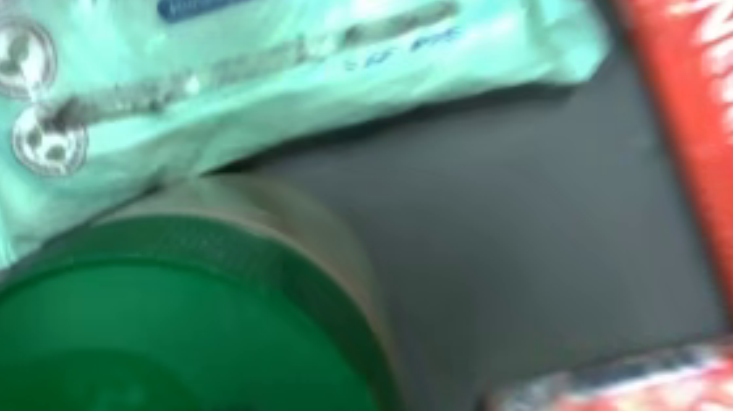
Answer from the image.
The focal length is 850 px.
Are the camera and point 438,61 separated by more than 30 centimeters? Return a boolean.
false
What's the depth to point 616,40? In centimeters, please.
17.5 centimeters
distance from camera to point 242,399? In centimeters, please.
10.1 centimeters
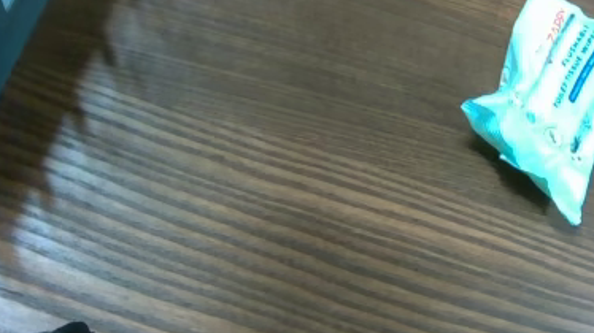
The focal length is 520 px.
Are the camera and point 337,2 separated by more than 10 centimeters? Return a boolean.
true
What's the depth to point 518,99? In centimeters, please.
24.6 centimeters
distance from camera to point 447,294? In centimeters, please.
23.5 centimeters
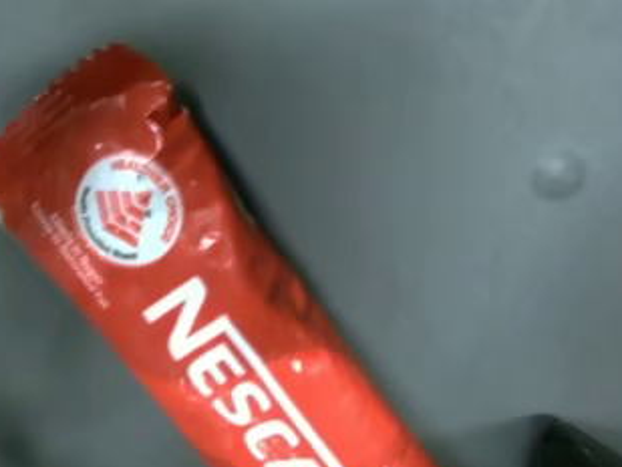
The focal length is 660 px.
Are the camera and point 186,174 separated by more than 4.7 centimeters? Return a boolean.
true
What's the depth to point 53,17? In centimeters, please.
8.6 centimeters
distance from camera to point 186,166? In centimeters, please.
8.0 centimeters
